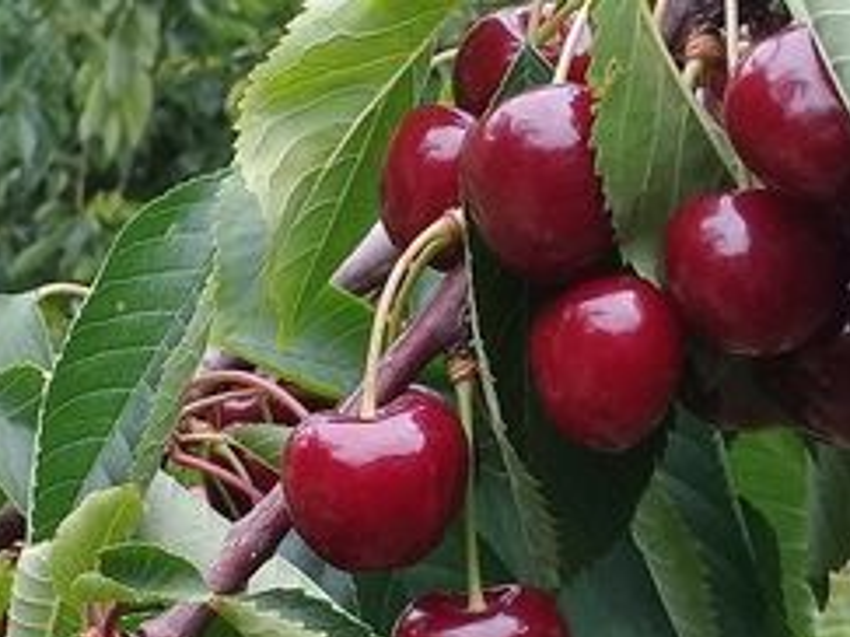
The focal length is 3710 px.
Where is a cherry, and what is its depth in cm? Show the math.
Pixel: (540, 187)
Edge pixels: (522, 92), (554, 285)
Apparent size = sqrt((554 - 522)^2 + (285 - 92)^2) = 196 px
True size ≈ 2.6 cm
Depth = focal length * true size / apparent size = 3710 * 2.6 / 196 = 49.2 cm
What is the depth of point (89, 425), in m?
0.574
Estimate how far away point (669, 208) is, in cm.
50.4
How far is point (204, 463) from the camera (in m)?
0.605
